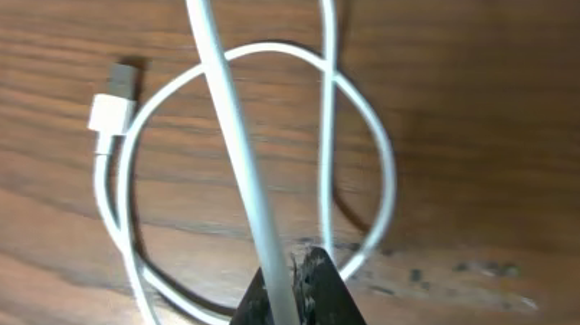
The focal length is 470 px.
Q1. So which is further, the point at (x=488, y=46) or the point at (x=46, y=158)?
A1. the point at (x=46, y=158)

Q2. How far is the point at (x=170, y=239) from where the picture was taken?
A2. 172 millimetres

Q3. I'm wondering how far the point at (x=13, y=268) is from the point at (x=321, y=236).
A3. 121 millimetres

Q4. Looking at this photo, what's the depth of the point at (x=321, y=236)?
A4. 162 millimetres

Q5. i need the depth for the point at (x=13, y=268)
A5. 183 millimetres

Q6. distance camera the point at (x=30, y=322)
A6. 182 millimetres

